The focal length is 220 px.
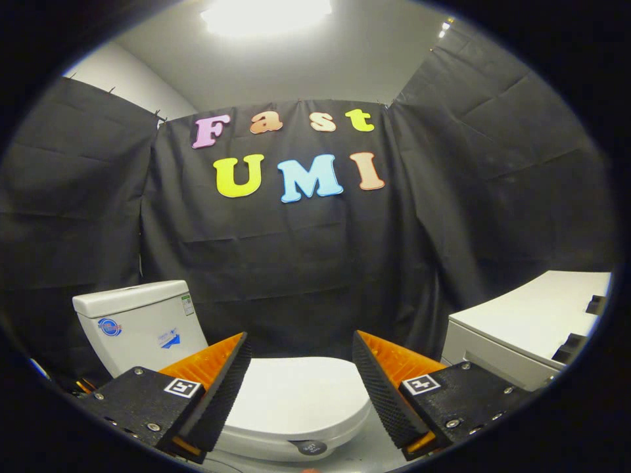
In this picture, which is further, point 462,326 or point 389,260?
point 389,260

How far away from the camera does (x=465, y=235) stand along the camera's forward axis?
761 mm

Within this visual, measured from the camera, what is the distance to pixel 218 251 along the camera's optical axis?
1091 millimetres

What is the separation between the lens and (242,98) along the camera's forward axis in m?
2.30

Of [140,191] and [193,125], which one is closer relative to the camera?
[140,191]

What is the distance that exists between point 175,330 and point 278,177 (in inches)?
42.30

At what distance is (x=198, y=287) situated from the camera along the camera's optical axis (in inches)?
40.80

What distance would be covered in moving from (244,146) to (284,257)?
88.8 cm

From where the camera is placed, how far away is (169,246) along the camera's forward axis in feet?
3.35

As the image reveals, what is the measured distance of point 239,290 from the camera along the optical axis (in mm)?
1079

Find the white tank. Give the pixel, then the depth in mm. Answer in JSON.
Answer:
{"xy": [141, 325], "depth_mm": 318}

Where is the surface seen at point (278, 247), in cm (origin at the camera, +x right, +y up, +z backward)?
(-19.9, -7.0, -114.2)

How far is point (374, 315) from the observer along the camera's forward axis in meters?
1.14

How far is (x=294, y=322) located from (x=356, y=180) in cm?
100.7

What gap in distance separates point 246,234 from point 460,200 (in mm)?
1089

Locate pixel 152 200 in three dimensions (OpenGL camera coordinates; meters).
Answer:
(-0.976, 0.268, -1.015)

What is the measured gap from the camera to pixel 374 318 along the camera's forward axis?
1.13m

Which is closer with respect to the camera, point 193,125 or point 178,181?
point 178,181
